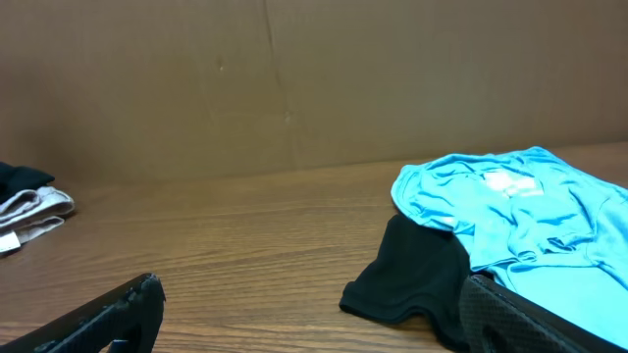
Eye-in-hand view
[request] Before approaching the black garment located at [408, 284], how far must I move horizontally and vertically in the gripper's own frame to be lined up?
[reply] 9.9 centimetres right / 16.8 centimetres down
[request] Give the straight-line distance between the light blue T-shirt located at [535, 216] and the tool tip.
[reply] Around 36.0 centimetres
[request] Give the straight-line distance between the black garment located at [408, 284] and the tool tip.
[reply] Around 26.5 centimetres
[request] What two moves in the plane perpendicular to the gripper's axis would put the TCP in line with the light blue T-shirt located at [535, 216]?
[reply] 24.9 centimetres right / 11.7 centimetres down
